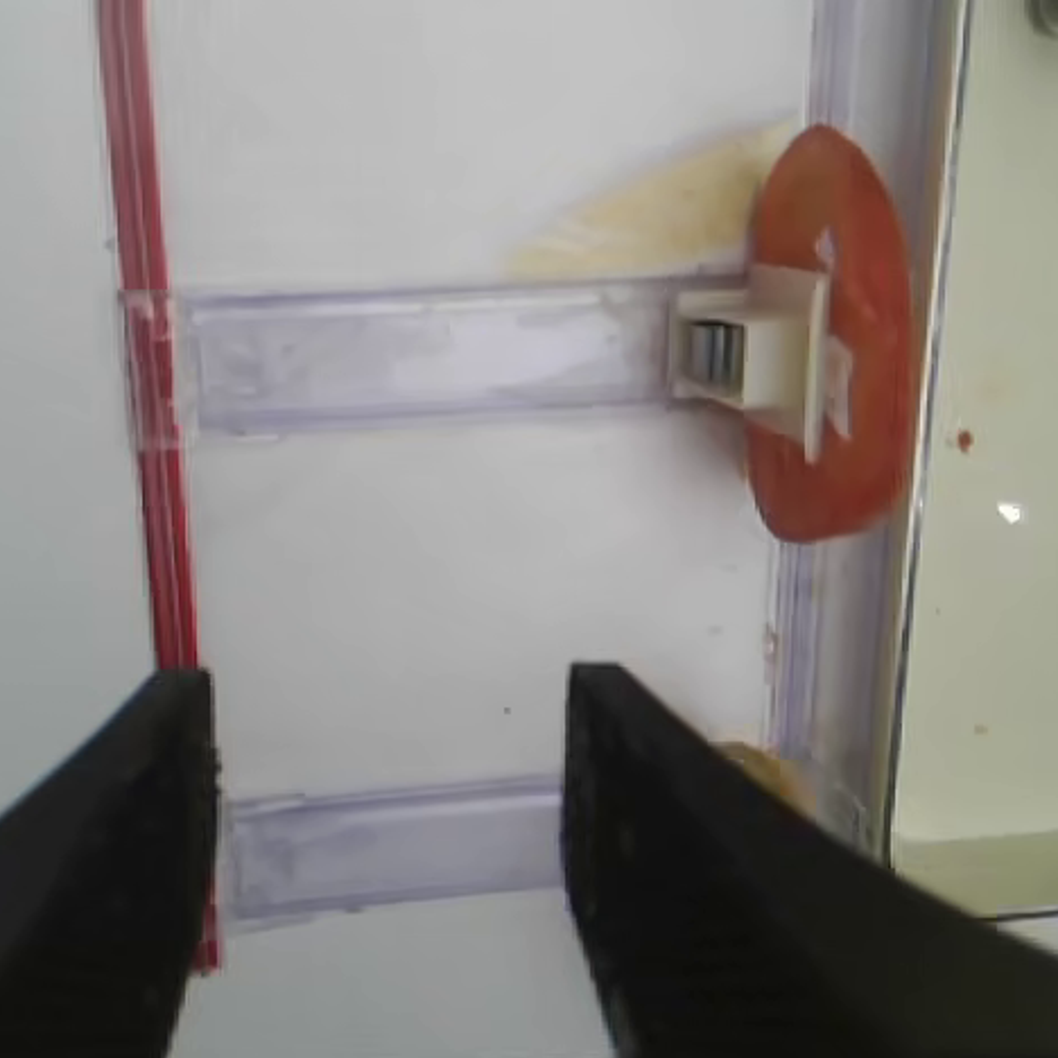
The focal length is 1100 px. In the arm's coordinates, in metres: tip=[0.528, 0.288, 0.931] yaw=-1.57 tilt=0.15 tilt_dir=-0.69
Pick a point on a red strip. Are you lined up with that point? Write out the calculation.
Red strip: pixel (159, 507)
Spot straight below the gripper: (319, 436)
Offset right in the picture ~ -0.041 m
Offset up in the picture ~ -0.017 m
Picture right, in the arm's axes = (cos(yaw), sin(yaw)) = (cos(-1.57), sin(-1.57)) = (0.001, -1.000)
Picture up, in the arm's axes = (-sin(yaw), cos(yaw)) = (1.000, 0.001)
Move = offset right * picture right + offset up * picture up = -0.041 * (0.001, -1.000) + (-0.017) * (1.000, 0.001) = (-0.017, 0.041) m
Target = tip + move = (0.528, 0.288) + (-0.017, 0.041) = (0.511, 0.329) m
Distance to move = sqrt((-0.017)**2 + 0.041**2) = 0.044 m
Lined up (within 0.02 m)? 0.044 >= 0.02, so no
